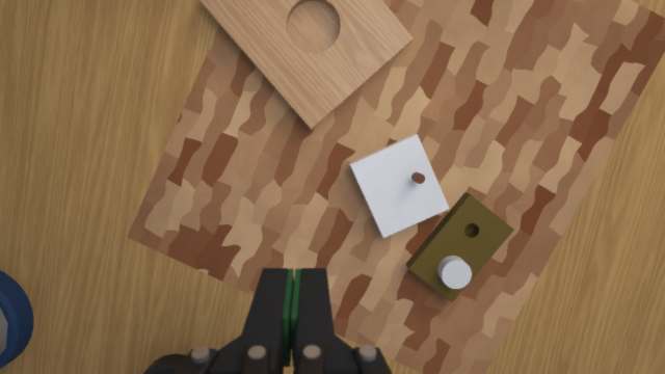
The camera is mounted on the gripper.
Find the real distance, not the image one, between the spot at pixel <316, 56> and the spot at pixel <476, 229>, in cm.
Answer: 18.0
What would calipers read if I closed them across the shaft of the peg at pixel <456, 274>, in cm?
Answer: 2.2
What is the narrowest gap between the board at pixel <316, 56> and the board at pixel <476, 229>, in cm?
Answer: 11.6
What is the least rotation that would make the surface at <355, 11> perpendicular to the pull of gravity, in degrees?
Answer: 0
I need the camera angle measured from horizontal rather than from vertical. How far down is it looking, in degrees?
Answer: 83
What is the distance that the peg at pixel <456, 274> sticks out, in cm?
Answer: 1.2
